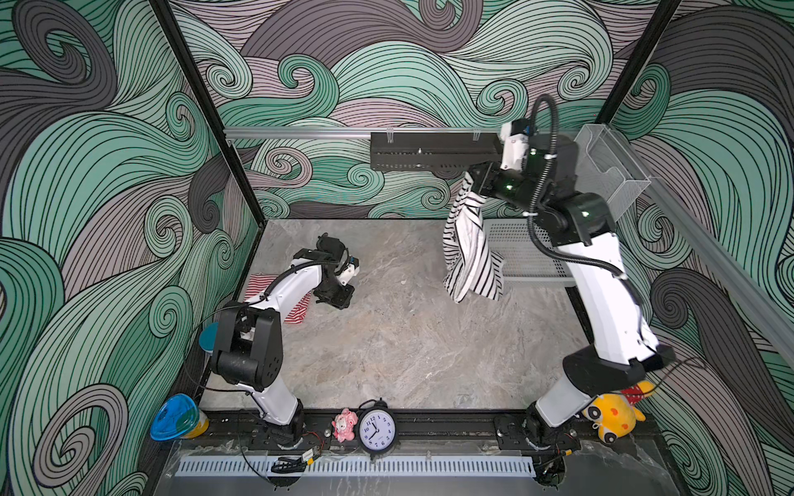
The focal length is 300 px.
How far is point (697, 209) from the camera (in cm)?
66.4
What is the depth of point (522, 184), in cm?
50.6
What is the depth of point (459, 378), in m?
0.84
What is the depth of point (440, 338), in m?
0.91
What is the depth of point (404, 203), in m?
1.22
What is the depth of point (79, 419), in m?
0.54
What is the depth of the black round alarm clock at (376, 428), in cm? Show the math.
Real size ≈ 10.1 cm
Endpoints: (355, 432), (396, 424)
Size in pixels = √((396 − 355)² + (432 − 424)²) = 42 px
Distance = focal length × real size ÷ size in pixels = 300 × 10.1 ÷ 42 = 72.1 cm
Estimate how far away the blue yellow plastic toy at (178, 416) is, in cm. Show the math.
Real size ≈ 9.8 cm
Endpoints: (176, 393), (180, 438)
Size in pixels = √((180 − 176)² + (438 − 393)²) = 45 px
Distance = focal length × real size ÷ size in pixels = 300 × 9.8 ÷ 45 = 65.3 cm
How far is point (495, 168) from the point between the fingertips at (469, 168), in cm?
10.6
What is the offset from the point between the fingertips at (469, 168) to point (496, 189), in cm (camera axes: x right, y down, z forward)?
2.4, 6.3, -9.4
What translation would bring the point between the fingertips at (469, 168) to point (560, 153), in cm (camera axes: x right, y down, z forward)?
6.6, 3.7, -22.7
